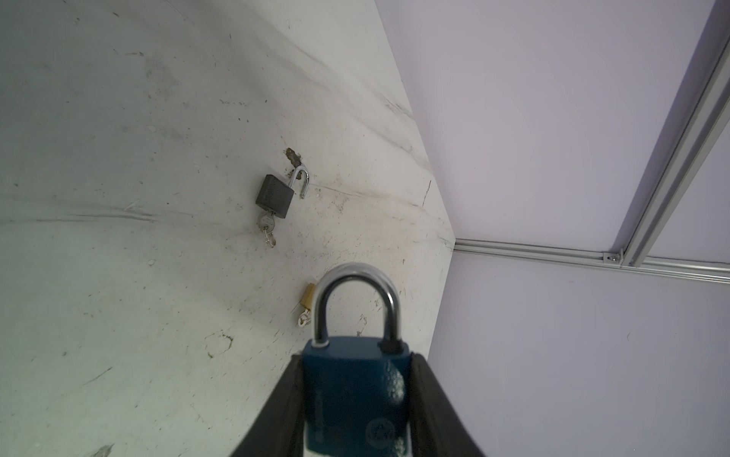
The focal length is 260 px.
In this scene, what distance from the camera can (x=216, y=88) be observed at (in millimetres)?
203

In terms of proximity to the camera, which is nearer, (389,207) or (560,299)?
(389,207)

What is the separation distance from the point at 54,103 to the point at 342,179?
24.3 centimetres

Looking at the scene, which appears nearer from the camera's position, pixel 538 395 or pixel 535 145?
pixel 535 145

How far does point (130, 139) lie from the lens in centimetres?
16.3

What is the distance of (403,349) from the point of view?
0.289 ft

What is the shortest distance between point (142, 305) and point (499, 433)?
0.722 metres

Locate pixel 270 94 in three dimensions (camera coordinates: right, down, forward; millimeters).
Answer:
(-83, -115, 242)

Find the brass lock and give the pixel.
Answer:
(308,294)

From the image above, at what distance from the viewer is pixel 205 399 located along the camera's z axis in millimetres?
209

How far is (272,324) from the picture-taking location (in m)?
0.259

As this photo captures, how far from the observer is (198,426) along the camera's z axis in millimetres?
206

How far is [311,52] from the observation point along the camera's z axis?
0.280 meters

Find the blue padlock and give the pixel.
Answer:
[356,395]

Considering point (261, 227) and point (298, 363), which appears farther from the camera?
point (261, 227)

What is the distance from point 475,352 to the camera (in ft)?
2.190

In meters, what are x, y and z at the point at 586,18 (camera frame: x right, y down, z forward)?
(0.283, -0.240, 0.319)

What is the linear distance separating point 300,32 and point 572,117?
431 millimetres
